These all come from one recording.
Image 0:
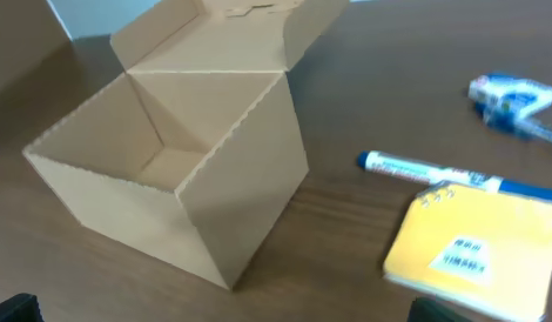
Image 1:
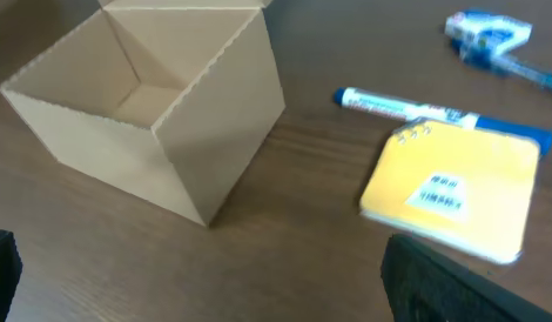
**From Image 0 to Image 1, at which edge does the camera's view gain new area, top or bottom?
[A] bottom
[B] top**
[A]

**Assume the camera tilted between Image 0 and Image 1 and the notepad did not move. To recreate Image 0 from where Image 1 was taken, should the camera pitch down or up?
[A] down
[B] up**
[B]

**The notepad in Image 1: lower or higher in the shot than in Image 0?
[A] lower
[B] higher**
[B]

